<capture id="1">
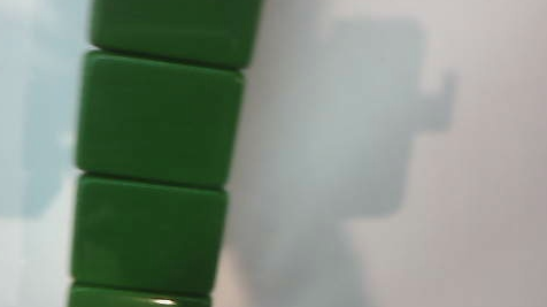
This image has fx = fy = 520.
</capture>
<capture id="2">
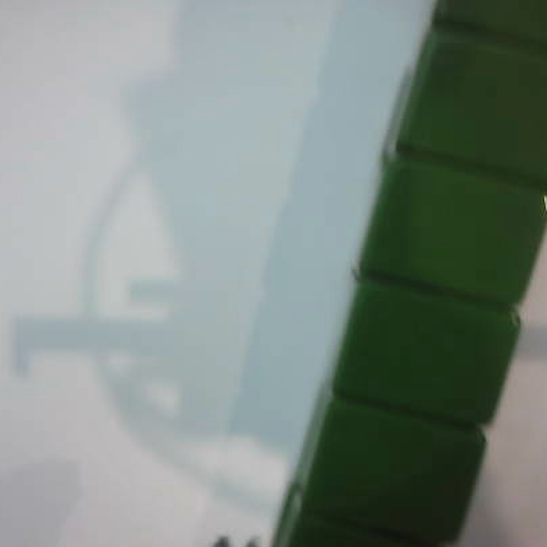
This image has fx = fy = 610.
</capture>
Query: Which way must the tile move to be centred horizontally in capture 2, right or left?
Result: Left
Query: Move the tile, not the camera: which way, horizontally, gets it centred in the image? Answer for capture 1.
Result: Right
